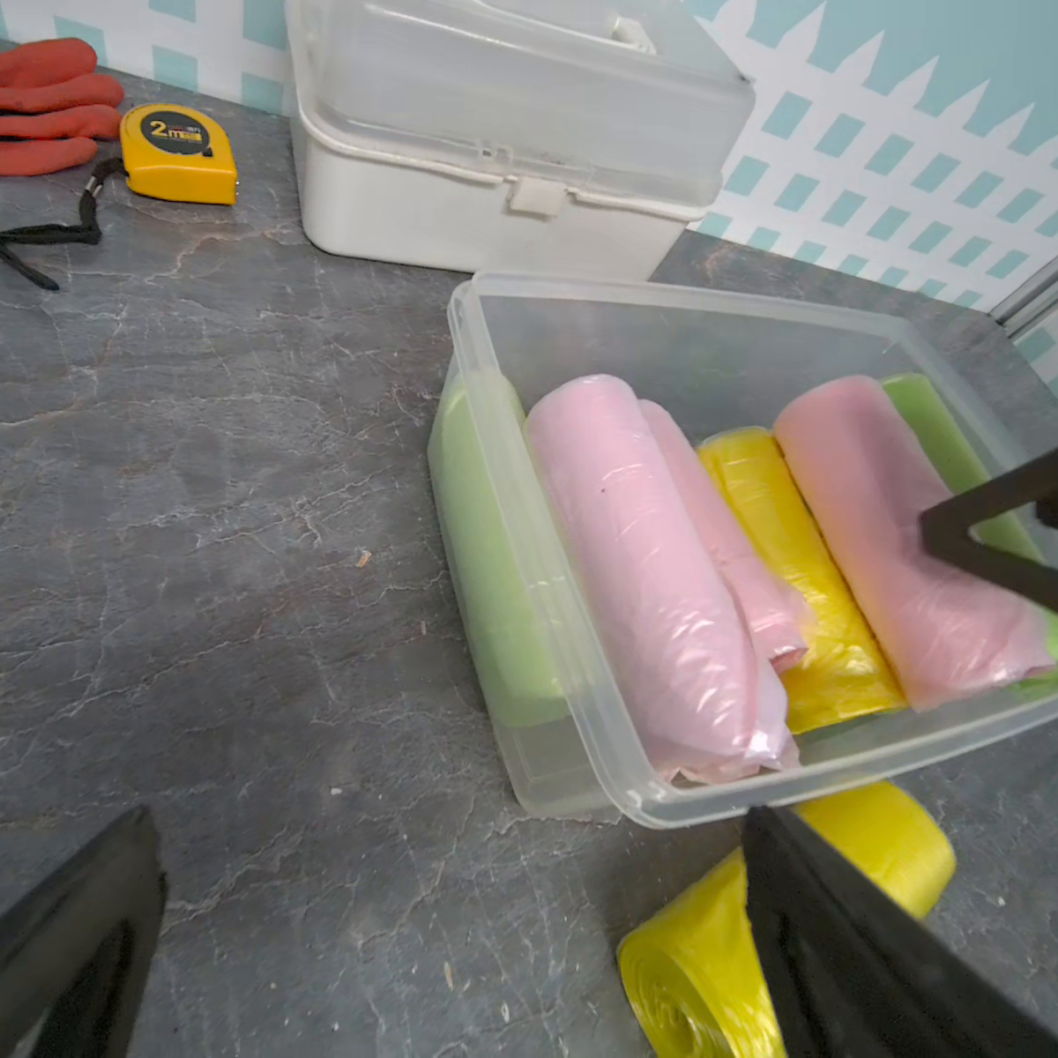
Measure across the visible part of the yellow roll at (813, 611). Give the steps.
Actual size: about 13.5 cm
Endpoints: (753, 427), (849, 719)
Size in pixels = sqrt((849 - 753)^2 + (719 - 427)^2) = 307 px
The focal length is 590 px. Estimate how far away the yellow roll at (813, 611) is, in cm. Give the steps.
Distance from the camera = focal length * actual size / size in pixels = 590 * 13.5 / 307 = 25.9 cm
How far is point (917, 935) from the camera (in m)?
0.06
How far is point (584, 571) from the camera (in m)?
0.21
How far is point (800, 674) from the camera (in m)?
0.25
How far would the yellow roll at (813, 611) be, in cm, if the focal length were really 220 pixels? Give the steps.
Distance from the camera = focal length * actual size / size in pixels = 220 * 13.5 / 307 = 9.7 cm
